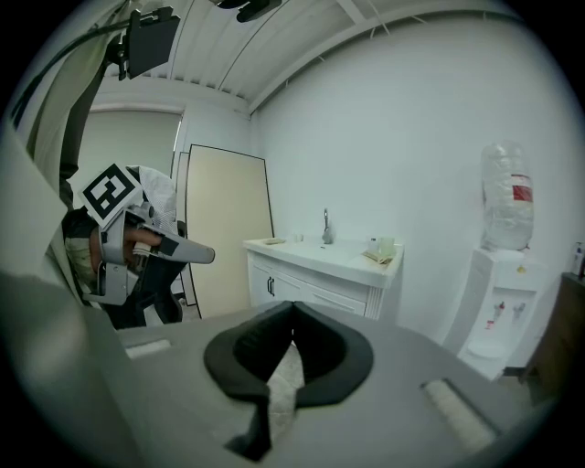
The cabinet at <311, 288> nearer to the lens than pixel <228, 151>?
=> Yes
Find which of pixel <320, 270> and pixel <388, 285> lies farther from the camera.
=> Pixel <320, 270>
